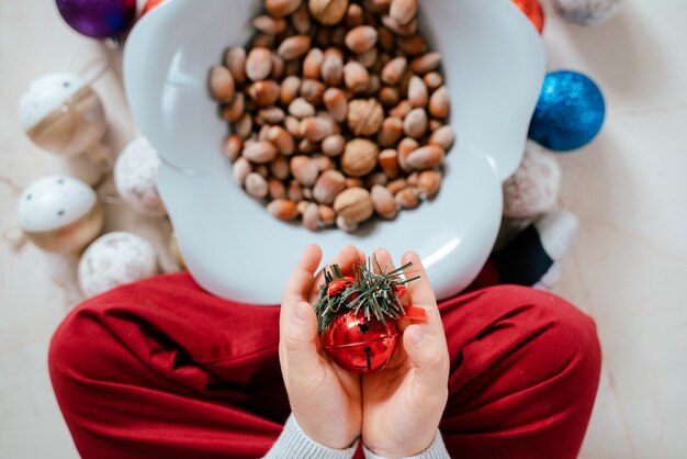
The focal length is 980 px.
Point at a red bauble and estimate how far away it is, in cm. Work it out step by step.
Position in the image: (360, 342)
Edges: (322, 339), (395, 345)
Size in pixels = sqrt((395 - 322)^2 + (345 - 339)^2) = 73 px
Physical size ≈ 3.9 cm
Distance = focal length * physical size / size in pixels = 980 * 3.9 / 73 = 52.4 cm
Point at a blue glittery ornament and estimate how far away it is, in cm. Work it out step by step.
Position in the image: (567, 111)
Edges: (551, 148), (583, 75)
Size in pixels = sqrt((583 - 551)^2 + (148 - 75)^2) = 80 px
Physical size ≈ 5.7 cm
Distance = focal length * physical size / size in pixels = 980 * 5.7 / 80 = 69.8 cm
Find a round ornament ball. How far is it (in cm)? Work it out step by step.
Position in the image: (63, 114)
Edges: (25, 91), (101, 137)
Size in pixels = sqrt((101 - 25)^2 + (137 - 91)^2) = 89 px
Physical size ≈ 6.6 cm
Distance = focal length * physical size / size in pixels = 980 * 6.6 / 89 = 72.7 cm
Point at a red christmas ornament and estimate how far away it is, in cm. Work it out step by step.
Position in the image: (362, 316)
Edges: (348, 370), (375, 259)
Size in pixels = sqrt((375 - 348)^2 + (370 - 259)^2) = 114 px
Physical size ≈ 6.1 cm
Distance = focal length * physical size / size in pixels = 980 * 6.1 / 114 = 52.4 cm
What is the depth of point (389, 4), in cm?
67.5
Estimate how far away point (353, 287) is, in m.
0.52
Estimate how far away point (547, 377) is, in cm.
64.5
